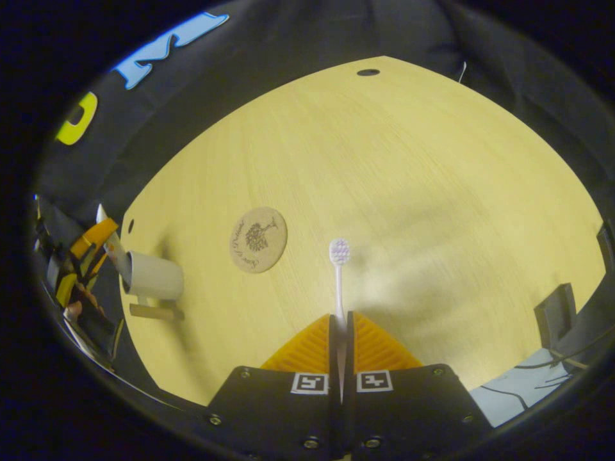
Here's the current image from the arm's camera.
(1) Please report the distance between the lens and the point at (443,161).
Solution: 20.2 centimeters
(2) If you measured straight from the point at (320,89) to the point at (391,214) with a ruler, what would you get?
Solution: 38.9 centimeters
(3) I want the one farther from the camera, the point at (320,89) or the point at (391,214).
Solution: the point at (320,89)
